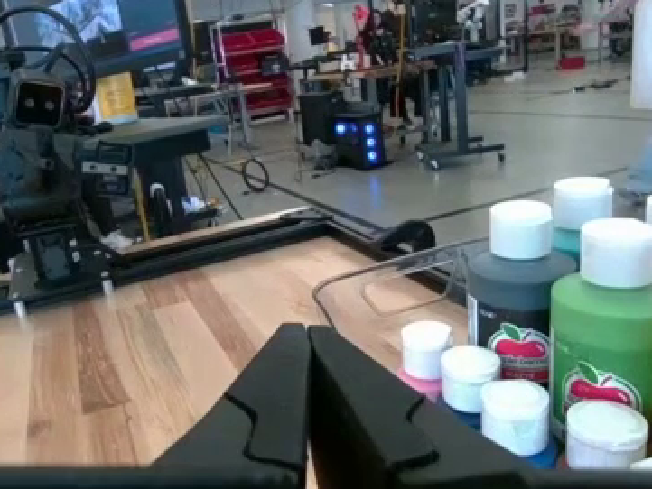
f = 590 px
Prompt: Depth-wise, point (609, 421) or point (448, 82): which comes first?
Response: Point (609, 421)

Prompt: Would you say point (307, 295) or point (448, 446) is farther from the camera?
Response: Point (307, 295)

Prompt: Ranking point (64, 172) and point (481, 392) by distance from the camera, which comes out farther?
Response: Point (64, 172)

Prompt: Say the depth of point (533, 179).
Response: 434.6 cm

Prompt: How far from point (307, 295) is point (481, 392)?
Response: 39.0 cm

